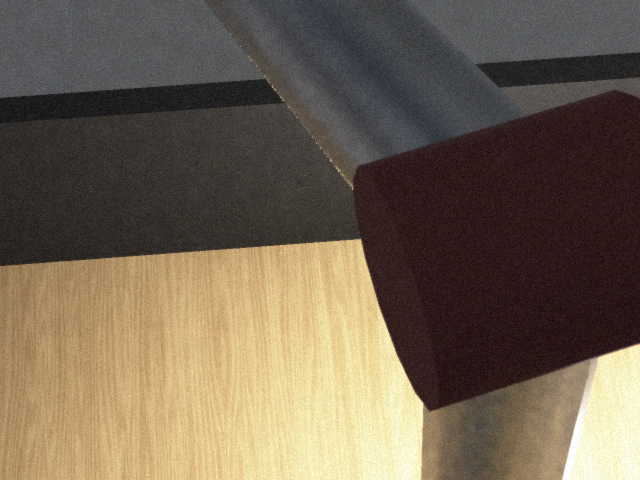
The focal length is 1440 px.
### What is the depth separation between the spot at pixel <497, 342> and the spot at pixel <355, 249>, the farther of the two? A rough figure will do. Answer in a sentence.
The camera's distance to the spot at pixel <355, 249> is greater than its distance to the spot at pixel <497, 342> by 79 centimeters.

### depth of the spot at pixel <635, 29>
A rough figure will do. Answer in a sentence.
Seen from the camera, the spot at pixel <635, 29> lies at a depth of 233 centimeters.

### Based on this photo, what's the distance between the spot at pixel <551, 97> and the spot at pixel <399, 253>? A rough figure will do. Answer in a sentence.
The real-world distance between the spot at pixel <551, 97> and the spot at pixel <399, 253> is approximately 62 centimeters.

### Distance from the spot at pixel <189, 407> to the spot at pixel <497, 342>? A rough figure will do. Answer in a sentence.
As the crow flies, the spot at pixel <497, 342> to the spot at pixel <189, 407> is 75 centimeters.

